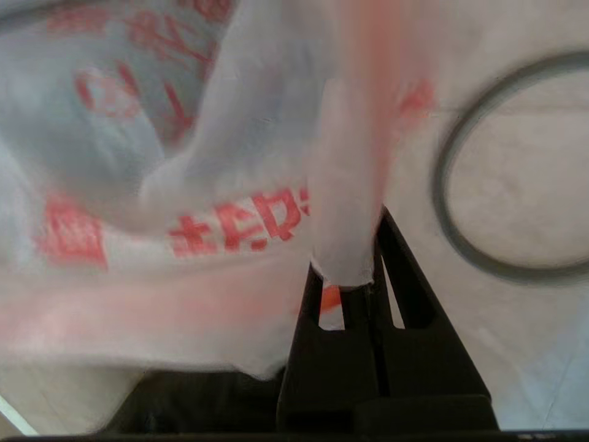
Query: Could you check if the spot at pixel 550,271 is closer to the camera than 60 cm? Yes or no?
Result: Yes.
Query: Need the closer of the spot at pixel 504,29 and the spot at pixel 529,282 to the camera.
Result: spot at pixel 504,29
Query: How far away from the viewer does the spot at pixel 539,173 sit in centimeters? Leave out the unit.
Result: 39.0
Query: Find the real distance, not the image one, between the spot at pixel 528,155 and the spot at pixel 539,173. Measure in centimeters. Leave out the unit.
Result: 2.5
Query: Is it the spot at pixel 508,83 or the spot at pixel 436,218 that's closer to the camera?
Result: spot at pixel 508,83
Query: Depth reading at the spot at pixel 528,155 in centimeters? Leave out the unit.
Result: 38.4
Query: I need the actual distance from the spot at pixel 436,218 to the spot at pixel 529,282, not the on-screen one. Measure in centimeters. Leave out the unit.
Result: 14.8
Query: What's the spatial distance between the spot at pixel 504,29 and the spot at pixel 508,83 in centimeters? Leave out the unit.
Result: 4.8
